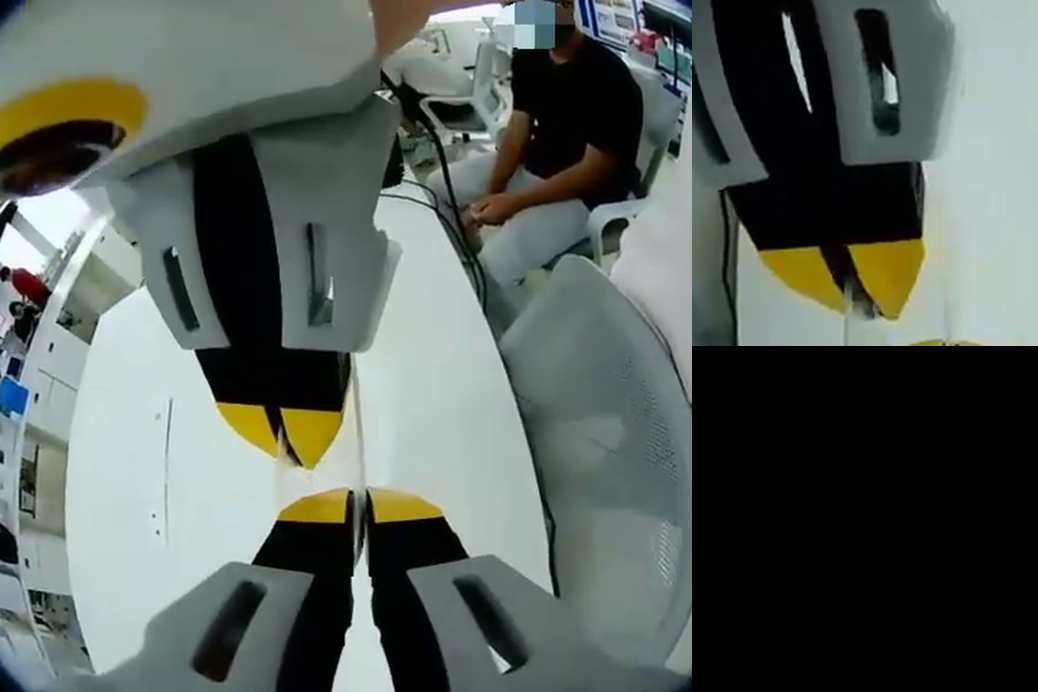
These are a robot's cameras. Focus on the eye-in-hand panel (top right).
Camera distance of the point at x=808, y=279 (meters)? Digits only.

0.119

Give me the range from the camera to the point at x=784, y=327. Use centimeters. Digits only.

34.1

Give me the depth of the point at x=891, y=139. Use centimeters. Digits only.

8.3

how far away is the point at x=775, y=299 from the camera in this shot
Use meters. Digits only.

0.356

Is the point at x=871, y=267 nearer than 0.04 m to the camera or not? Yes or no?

no

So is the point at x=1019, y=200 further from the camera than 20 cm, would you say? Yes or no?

yes

